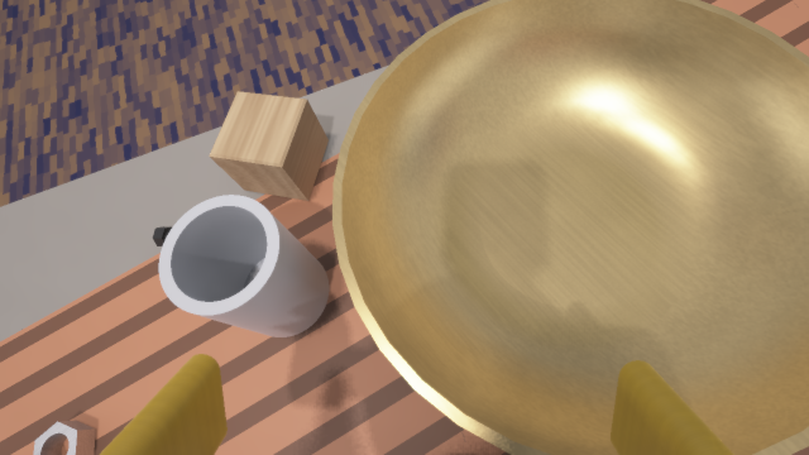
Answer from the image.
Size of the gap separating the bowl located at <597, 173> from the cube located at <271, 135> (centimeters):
2.6 centimetres
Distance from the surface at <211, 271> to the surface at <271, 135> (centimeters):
5.4 centimetres
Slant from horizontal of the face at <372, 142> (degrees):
64 deg
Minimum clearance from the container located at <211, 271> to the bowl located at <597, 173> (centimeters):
1.3 centimetres
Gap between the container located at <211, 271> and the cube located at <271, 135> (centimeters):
2.2 centimetres
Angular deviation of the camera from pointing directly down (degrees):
23 deg
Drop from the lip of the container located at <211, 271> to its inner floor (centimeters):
4.3 centimetres
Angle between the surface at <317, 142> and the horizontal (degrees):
90 deg
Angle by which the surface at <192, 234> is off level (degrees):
90 deg
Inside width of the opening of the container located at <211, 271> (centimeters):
2.9 centimetres
